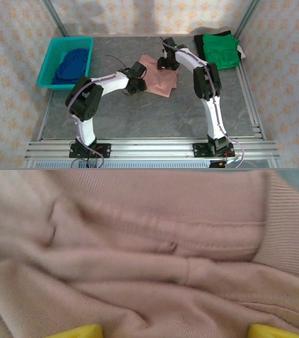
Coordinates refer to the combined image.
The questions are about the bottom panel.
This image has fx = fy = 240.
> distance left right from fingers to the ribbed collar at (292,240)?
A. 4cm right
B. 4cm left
A
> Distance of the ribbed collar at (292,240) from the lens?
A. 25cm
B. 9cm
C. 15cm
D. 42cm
B
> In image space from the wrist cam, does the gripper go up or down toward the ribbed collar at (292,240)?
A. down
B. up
B
